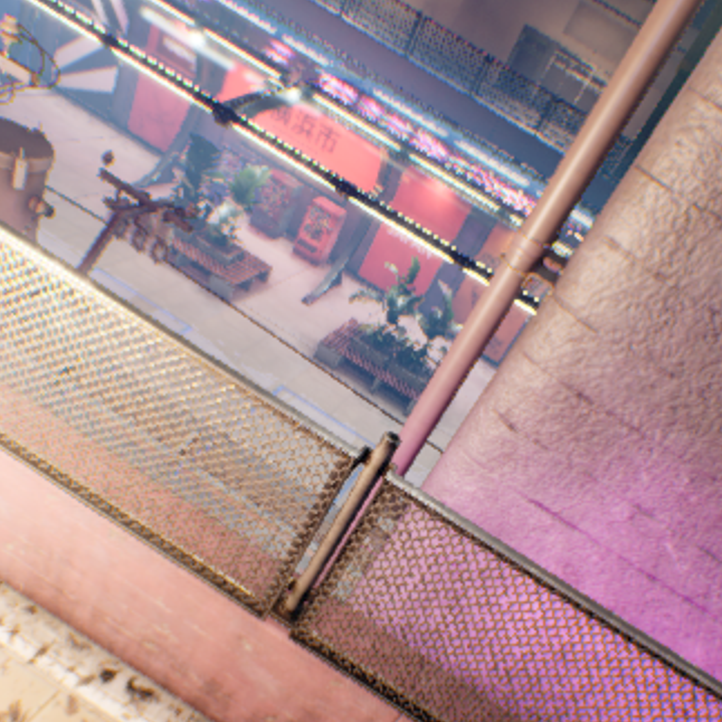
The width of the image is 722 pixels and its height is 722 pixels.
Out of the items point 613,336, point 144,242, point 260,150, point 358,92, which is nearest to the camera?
point 613,336

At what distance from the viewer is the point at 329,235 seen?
26.8 m

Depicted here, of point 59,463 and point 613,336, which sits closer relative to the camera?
point 59,463

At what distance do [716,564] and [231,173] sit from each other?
2580 cm

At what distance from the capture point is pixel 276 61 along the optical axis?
87.8 ft

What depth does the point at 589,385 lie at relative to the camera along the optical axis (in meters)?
4.36

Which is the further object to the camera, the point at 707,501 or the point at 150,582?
the point at 707,501

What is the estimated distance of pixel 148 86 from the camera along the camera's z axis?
28.6 meters

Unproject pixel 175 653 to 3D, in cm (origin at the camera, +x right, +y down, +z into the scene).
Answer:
(-110, 174, 398)

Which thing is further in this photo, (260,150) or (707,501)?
(260,150)

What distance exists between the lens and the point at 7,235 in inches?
131

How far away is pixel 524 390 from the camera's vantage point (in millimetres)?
4550

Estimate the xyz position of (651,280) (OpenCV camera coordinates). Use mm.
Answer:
(1604, -401, 4083)

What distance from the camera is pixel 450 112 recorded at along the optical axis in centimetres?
2525

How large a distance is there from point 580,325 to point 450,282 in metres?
22.7

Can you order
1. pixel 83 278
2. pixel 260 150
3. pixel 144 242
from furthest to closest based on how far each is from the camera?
pixel 260 150 → pixel 144 242 → pixel 83 278

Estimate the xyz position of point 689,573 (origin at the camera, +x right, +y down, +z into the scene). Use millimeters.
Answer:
(2145, 1400, 4465)

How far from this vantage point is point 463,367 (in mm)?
5039

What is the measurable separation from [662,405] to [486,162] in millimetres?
15077

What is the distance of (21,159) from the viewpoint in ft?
22.1

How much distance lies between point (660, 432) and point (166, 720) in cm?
344

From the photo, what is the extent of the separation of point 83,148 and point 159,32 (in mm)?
4907

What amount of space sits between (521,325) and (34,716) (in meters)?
23.9
